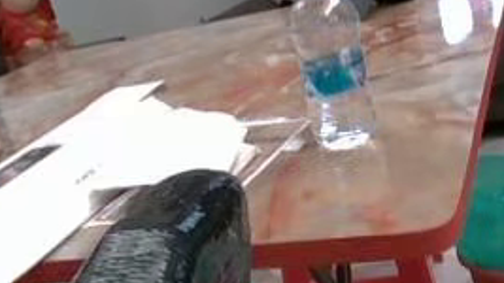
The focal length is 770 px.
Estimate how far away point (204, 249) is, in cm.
7.3
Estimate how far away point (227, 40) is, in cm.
110.7
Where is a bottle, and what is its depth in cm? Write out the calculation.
Position in the image: (325, 21)
Edge pixels: (301, 59), (360, 49)
Apparent size = √((360 - 301)² + (59 - 49)²) = 60 px
Actual size ≈ 4.4 cm
Depth = focal length · actual size / apparent size = 770 · 4.4 / 60 = 56.5 cm
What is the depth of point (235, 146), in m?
0.578
